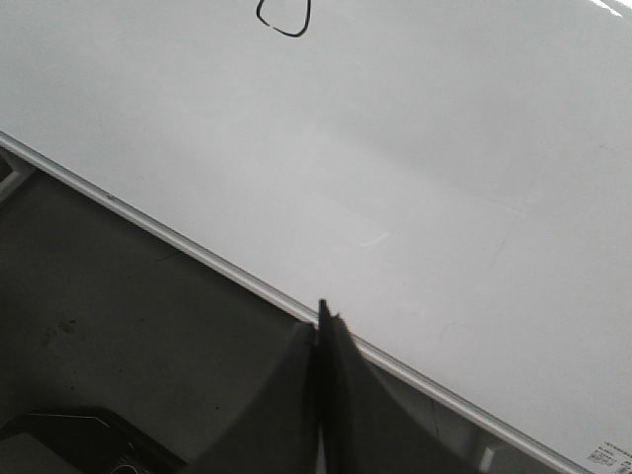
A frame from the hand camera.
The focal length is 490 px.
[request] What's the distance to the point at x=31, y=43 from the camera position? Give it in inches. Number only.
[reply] 18.2
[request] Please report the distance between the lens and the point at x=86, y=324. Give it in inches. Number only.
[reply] 44.4
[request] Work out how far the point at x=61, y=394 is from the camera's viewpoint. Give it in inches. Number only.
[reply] 41.5
